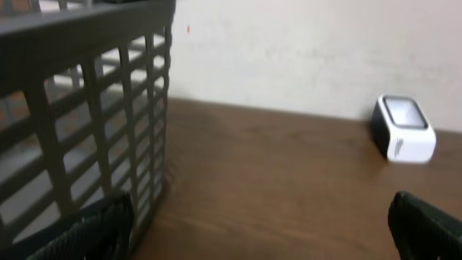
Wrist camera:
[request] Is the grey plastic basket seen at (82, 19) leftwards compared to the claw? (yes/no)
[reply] Yes.
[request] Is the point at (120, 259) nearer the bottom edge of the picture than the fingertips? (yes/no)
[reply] Yes.
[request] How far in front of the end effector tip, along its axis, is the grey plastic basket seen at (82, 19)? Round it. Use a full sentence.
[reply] Looking down the gripper's axis, the fingertips are behind the grey plastic basket seen at (82, 19) by 0.07 m.
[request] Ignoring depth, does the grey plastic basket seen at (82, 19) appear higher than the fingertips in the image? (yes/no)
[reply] Yes.
